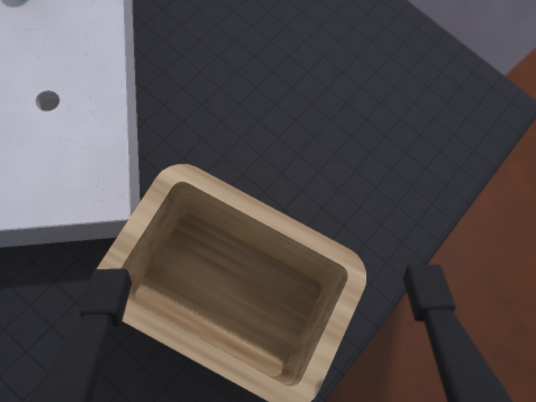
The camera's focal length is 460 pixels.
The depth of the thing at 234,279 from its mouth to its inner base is 46 millimeters.
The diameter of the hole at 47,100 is 10 millimeters.
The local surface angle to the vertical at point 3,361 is 90°.
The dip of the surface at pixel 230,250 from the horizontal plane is 0°.
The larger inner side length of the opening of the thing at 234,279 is 72 millimeters.
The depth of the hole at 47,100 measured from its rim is 9 millimeters.
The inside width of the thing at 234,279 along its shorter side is 46 millimeters.
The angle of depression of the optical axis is 72°.
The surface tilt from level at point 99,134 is 0°.
